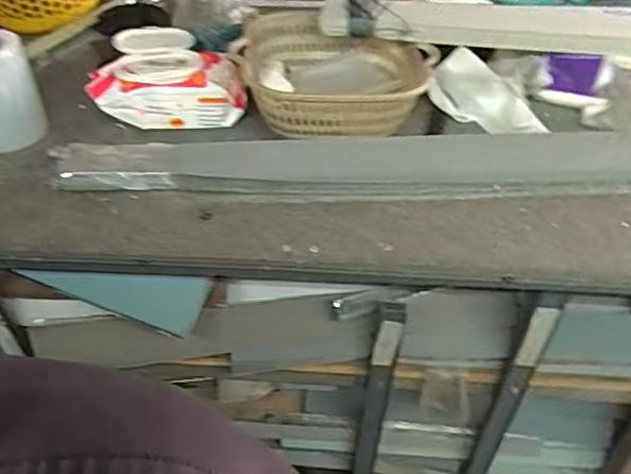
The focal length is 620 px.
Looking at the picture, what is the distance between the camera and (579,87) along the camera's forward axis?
2.299 ft

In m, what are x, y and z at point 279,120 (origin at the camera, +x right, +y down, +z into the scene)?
(-0.035, -0.116, 0.614)

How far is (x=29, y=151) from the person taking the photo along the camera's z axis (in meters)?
0.633

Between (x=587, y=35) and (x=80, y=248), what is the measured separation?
1.869 feet

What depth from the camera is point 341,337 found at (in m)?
0.703

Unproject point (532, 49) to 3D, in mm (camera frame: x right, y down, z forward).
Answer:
(238, -205, 676)

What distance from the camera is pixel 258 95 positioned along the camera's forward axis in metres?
0.592

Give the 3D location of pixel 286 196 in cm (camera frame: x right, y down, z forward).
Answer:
(-2.8, -4.0, 59.9)

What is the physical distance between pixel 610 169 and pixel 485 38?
0.625 feet

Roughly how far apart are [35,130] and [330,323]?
1.238 feet

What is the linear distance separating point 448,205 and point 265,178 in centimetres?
18.0

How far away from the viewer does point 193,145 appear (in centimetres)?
62.8

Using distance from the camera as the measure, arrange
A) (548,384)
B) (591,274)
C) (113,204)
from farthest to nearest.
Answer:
(548,384) > (113,204) > (591,274)

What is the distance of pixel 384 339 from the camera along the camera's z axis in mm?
678

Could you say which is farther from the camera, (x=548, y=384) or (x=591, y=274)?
(x=548, y=384)

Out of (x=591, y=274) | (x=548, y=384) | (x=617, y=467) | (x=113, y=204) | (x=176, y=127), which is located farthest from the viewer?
(x=617, y=467)

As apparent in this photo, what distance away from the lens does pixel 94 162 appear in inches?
23.62

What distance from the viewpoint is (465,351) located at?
0.716 m

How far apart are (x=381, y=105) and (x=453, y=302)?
0.236 meters

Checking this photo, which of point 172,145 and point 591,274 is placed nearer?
point 591,274

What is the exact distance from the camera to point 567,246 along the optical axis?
1.838 feet

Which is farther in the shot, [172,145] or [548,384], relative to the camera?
[548,384]

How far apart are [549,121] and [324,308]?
341 millimetres
